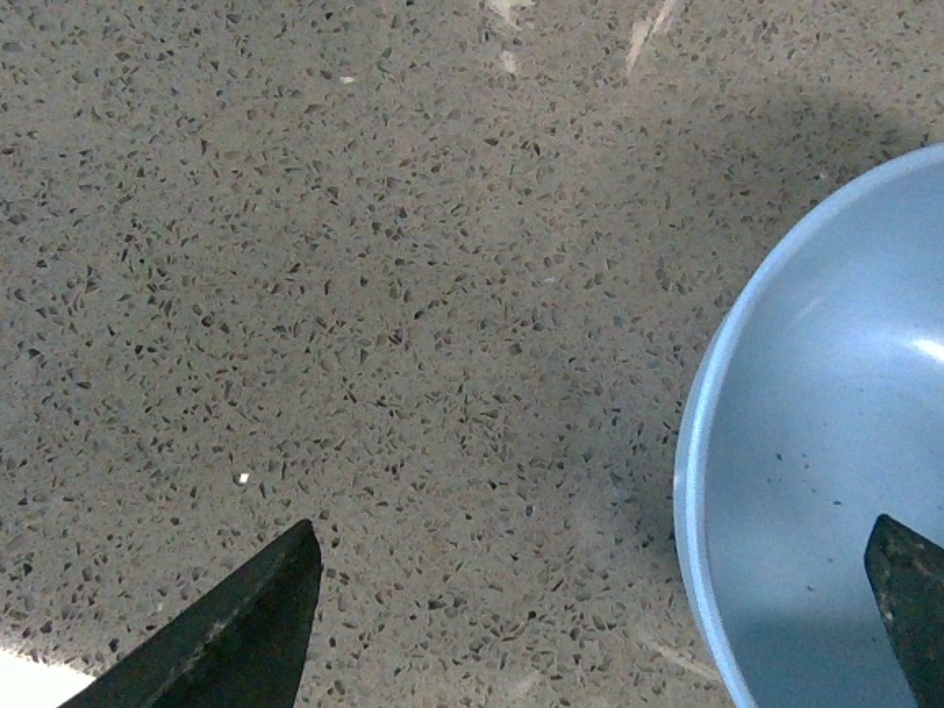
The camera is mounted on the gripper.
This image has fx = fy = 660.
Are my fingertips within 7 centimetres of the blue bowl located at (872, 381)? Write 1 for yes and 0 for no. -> 0
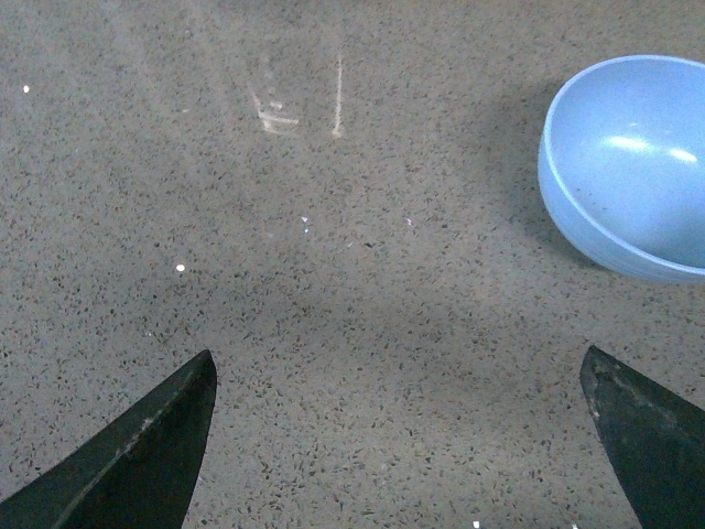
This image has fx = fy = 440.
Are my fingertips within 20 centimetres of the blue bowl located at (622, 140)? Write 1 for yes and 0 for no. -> 0
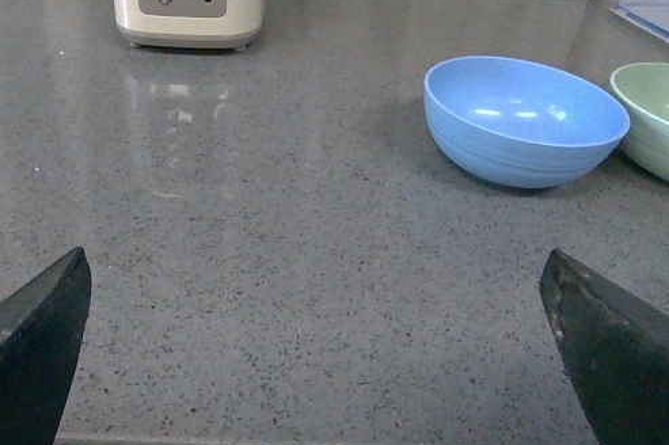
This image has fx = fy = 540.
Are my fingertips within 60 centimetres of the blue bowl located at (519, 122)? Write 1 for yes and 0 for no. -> 1
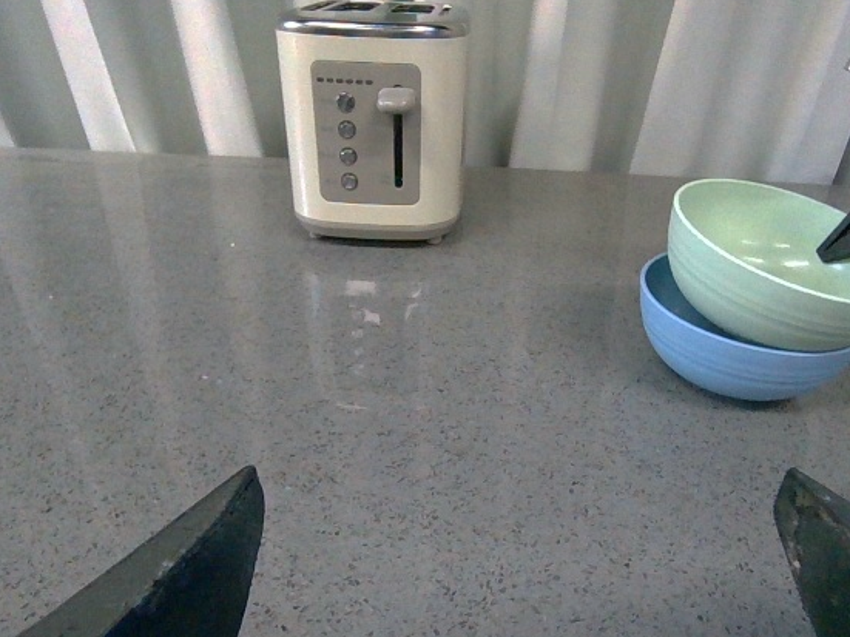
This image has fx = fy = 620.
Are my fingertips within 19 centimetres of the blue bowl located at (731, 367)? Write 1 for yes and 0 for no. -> 0
